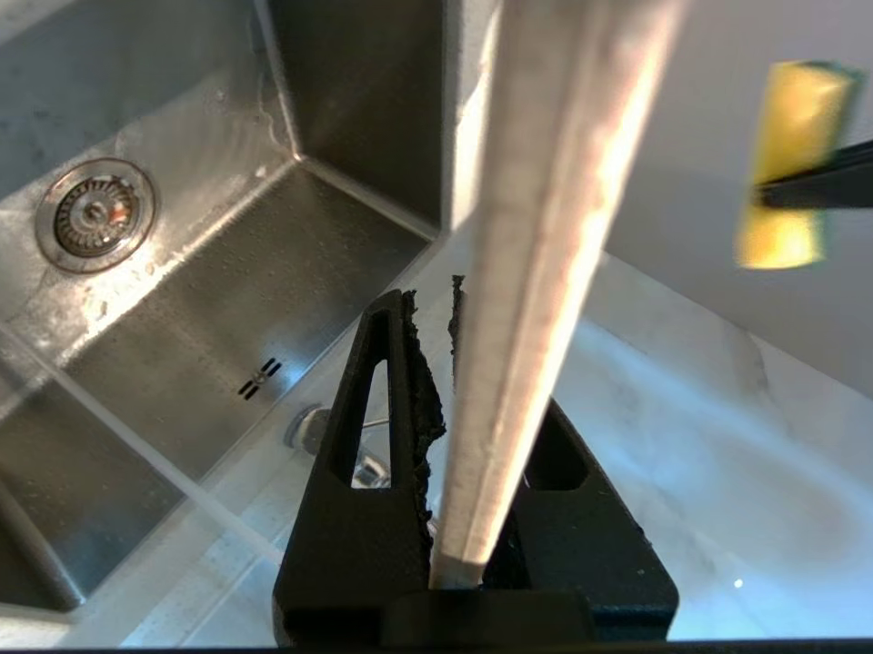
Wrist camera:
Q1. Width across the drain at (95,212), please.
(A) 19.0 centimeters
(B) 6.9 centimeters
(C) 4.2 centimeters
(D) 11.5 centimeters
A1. (D) 11.5 centimeters

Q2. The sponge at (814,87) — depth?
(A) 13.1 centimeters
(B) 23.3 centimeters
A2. (B) 23.3 centimeters

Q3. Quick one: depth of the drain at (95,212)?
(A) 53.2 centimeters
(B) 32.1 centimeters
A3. (A) 53.2 centimeters

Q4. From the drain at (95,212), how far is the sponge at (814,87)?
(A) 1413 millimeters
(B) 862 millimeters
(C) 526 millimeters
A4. (C) 526 millimeters

